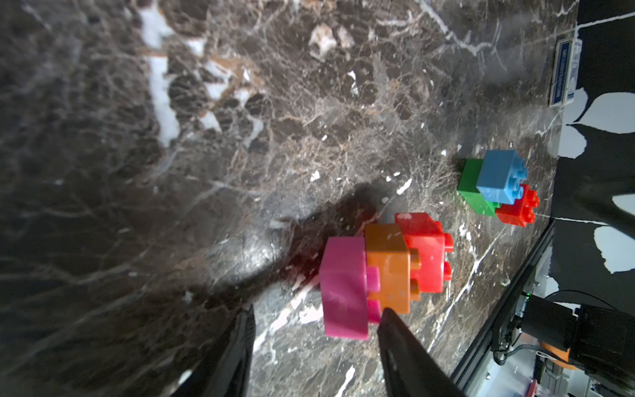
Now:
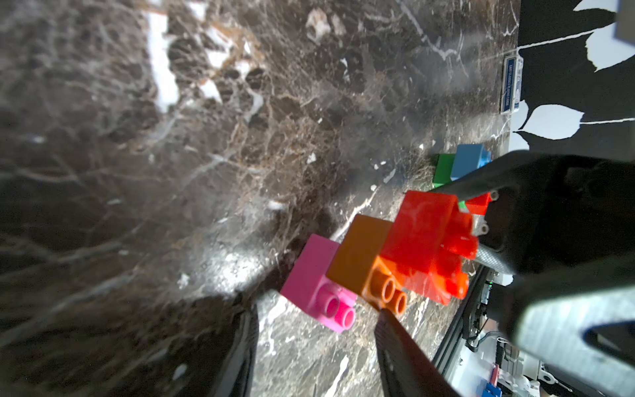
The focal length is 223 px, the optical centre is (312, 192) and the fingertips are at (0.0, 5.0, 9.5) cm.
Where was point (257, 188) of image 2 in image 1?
[258, 209]
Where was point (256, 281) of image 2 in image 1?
[257, 295]
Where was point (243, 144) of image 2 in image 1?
[243, 169]
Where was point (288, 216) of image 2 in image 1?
[290, 234]
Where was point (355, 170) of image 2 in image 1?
[363, 184]
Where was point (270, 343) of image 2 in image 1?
[272, 353]
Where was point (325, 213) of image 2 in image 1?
[330, 229]
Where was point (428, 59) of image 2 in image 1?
[454, 57]
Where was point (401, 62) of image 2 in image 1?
[420, 65]
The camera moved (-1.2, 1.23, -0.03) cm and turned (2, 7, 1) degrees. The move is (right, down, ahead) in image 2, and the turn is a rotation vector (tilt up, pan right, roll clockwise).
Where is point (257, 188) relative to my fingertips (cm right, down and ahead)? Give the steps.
Match in image 1: (258, 209)
Lens distortion: small
Corrected for the turn = (258, 209) rotated by (-2, -7, -1) degrees = (228, 219)
Parallax in y = 219 - 188 = 31 px
Pixels from centre = 219 - 192 = 27 px
Depth = (focal length × move down - pixels from centre × move ahead) / parallax = (223 × 1.23 - 27 × (-0.03)) / 31 = (274.29 - (-0.81)) / 31 = 275.1 / 31 = 8.9 cm
Right of the camera = (x - centre x) × depth / focal length = (257 - 312) × 8.9 / 223 = -2.2 cm
Down from the camera = (y - centre y) × depth / focal length = (188 - 192) × 8.9 / 223 = -0.2 cm
From the fingertips = (right, down, depth) - fingertips = (-2.2, -0.2, 8.9) - (0.0, 5.0, 9.5) = (-2.2, -5.2, -0.6) cm
Between the fingers? no
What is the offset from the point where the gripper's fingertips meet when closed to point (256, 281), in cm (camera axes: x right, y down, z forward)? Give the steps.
Match in image 1: (257, 295)
Lens distortion: small
Corrected for the turn = (257, 295) rotated by (-2, -7, -1) degrees = (228, 310)
Parallax in y = 310 - 281 = 29 px
Pixels from centre = 310 - 192 = 118 px
Depth = (focal length × move down - pixels from centre × move ahead) / parallax = (223 × 1.23 - 118 × (-0.03)) / 29 = (274.29 - (-3.54)) / 29 = 277.83 / 29 = 9.6 cm
Right of the camera ≈ -2.4 cm
Down from the camera ≈ 3.6 cm
From the fingertips = (right, down, depth) - fingertips = (-2.4, 3.6, 9.6) - (0.0, 5.0, 9.5) = (-2.4, -1.4, 0.1) cm
Between the fingers? maybe
